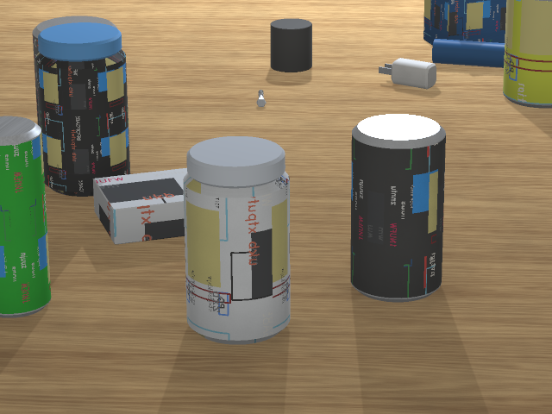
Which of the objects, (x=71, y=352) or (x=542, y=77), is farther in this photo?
(x=542, y=77)

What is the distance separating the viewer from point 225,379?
1149 mm

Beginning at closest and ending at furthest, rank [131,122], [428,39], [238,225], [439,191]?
[238,225] < [439,191] < [131,122] < [428,39]

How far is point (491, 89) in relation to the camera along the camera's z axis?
1.732m

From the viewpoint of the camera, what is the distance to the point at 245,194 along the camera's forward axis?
115.5 cm

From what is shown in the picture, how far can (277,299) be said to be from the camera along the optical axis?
1.193 m

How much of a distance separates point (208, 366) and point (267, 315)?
5.6 centimetres

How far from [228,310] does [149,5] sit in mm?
917

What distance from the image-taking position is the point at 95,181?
141.4 centimetres

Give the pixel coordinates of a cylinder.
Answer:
(291, 45)

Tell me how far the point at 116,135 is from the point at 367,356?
1.212ft

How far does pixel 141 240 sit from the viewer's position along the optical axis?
4.496 ft

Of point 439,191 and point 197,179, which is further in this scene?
point 439,191

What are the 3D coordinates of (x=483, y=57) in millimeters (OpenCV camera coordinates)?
(209, -151, 1787)

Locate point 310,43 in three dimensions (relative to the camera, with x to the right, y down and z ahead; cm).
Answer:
(3.4, -16.5, 179.0)

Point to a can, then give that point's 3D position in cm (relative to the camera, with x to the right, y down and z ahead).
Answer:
[397, 207], at (8.4, 0.0, 123.1)

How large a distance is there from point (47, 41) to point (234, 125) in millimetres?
261

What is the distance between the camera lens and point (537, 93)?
166.6 cm

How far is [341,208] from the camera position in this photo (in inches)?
56.49
